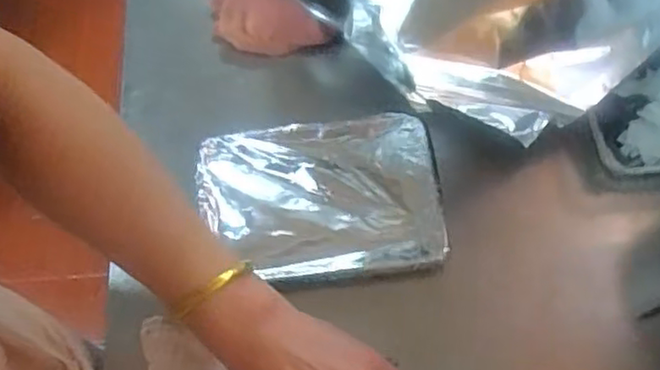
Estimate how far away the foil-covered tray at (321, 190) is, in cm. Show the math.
Edge pixels: (203, 217), (439, 182)
Real size ≈ 23.8 cm
Size in pixels = sqrt((439 - 203)^2 + (217 - 182)^2) = 239 px
Focal length ≈ 660 px
Distance = focal length * real size / size in pixels = 660 * 23.8 / 239 = 65.7 cm
